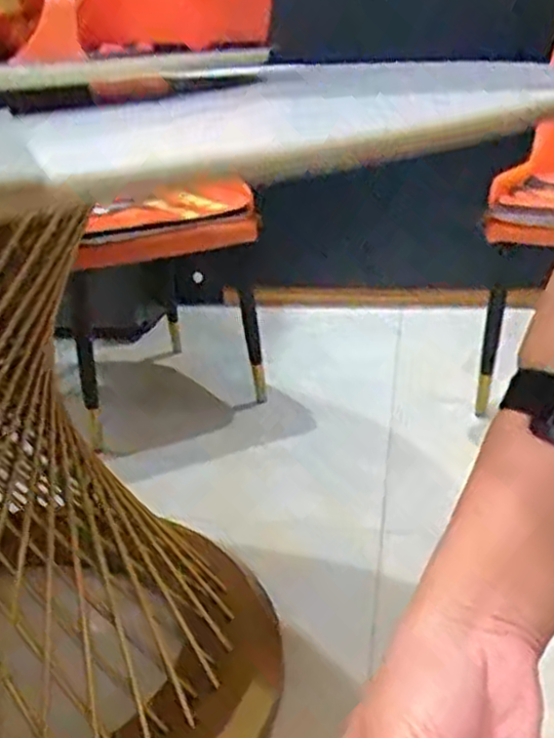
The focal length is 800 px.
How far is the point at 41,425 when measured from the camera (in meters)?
0.908

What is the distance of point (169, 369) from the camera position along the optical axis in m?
2.272

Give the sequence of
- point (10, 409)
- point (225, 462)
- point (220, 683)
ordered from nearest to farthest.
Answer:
1. point (10, 409)
2. point (220, 683)
3. point (225, 462)

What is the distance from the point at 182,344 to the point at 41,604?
144.3 cm

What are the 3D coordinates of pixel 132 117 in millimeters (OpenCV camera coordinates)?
(-111, -192, 623)

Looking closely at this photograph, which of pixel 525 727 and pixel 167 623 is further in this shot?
pixel 167 623

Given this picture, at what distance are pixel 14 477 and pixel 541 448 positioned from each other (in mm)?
686

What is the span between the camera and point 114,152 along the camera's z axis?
0.626m

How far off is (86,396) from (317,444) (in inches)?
21.33

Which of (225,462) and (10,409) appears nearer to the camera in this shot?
(10,409)

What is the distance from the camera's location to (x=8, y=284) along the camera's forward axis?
768 mm

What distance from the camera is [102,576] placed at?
0.935 m

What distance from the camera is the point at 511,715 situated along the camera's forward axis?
0.950 ft

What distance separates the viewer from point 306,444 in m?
1.855

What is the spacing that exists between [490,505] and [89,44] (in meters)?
0.506

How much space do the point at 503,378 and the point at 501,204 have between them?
0.372 metres

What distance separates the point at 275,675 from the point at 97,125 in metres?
0.741

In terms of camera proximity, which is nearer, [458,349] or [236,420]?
[236,420]

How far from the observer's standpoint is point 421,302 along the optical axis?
82.97 inches

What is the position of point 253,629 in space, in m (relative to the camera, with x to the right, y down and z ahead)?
(-0.032, 0.362, 1.085)

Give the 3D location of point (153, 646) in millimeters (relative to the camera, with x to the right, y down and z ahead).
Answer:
(-151, 340, 950)

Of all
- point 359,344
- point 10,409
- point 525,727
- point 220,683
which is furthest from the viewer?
point 359,344

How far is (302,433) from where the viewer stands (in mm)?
1861
